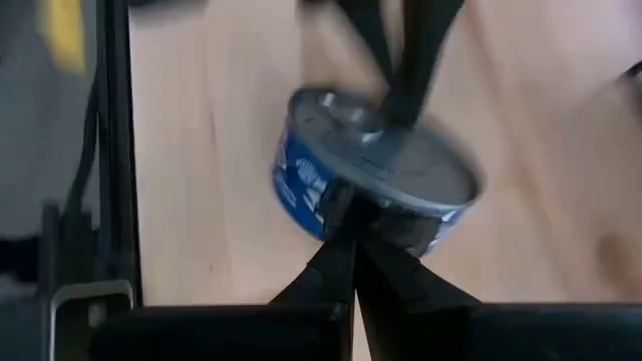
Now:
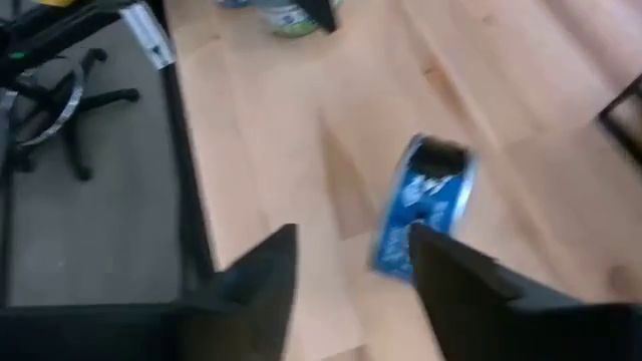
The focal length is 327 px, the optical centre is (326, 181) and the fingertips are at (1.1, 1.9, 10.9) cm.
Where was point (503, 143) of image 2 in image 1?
[517, 82]
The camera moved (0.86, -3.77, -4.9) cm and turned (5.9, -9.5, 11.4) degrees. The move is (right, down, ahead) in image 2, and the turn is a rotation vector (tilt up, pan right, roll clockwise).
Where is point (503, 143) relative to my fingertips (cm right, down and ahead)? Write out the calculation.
Same point in image 1: (517, 82)
Lens distortion: small
Without the rotation = (517, 82) rotated by (-5.9, 9.5, -11.4) degrees = (566, 65)
Shift in y = 65 - 143 = -78 px
Pixels from centre = 65 - 181 = -116 px
Depth = (focal length × move down - pixels from centre × move ahead) / shift = (327 × (-3.77) - (-116) × (-4.9)) / (-78) = (-1232.79 - 568.4) / (-78) = -1801.19 / (-78) = 23.1 cm
Right of the camera = (x - centre x) × depth / focal length = (503 - 326) × 23.1 / 327 = 12.5 cm
Down from the camera = (y - centre y) × depth / focal length = (143 - 181) × 23.1 / 327 = -2.7 cm
Offset = (right, down, depth) - fingertips = (12.5, -2.7, 23.1) - (1.1, 1.9, 10.9) = (11.4, -4.6, 12.2) cm
Between the fingers? no
